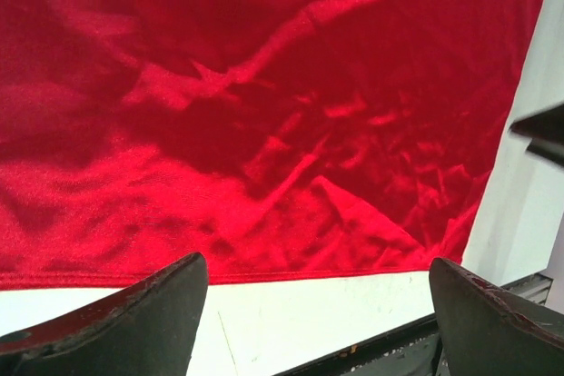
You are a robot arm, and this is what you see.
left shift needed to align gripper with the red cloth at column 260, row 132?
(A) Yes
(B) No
A
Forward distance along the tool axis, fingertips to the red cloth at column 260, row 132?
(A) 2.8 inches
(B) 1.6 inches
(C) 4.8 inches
C
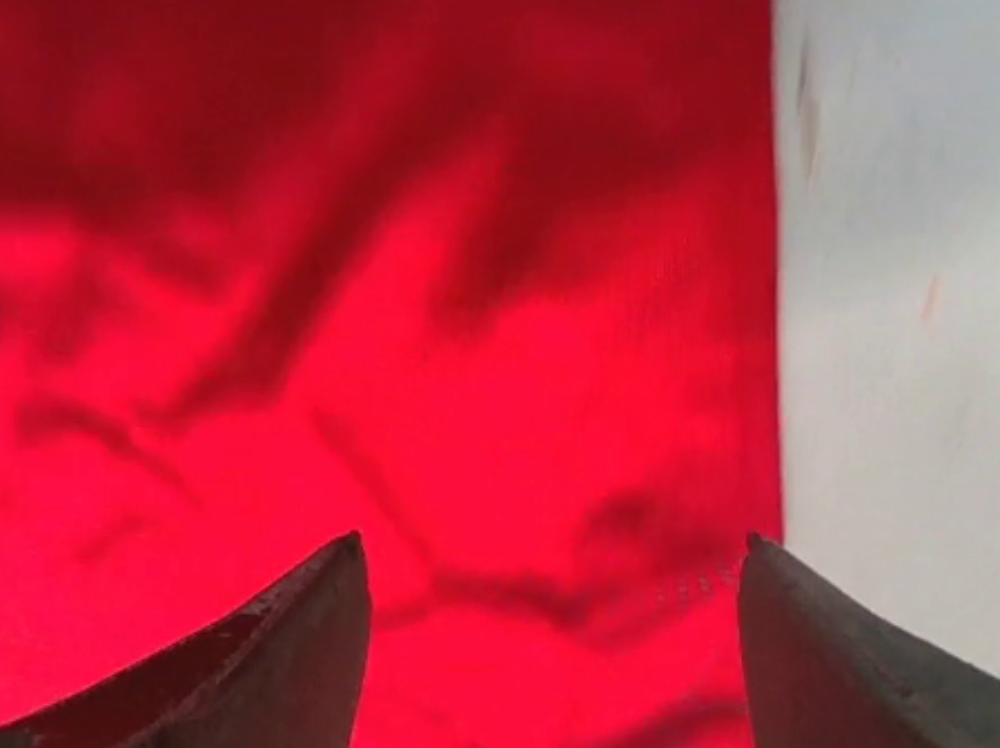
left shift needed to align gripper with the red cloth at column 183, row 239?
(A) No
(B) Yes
B
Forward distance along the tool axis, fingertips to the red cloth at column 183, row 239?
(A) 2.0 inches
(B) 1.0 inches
A
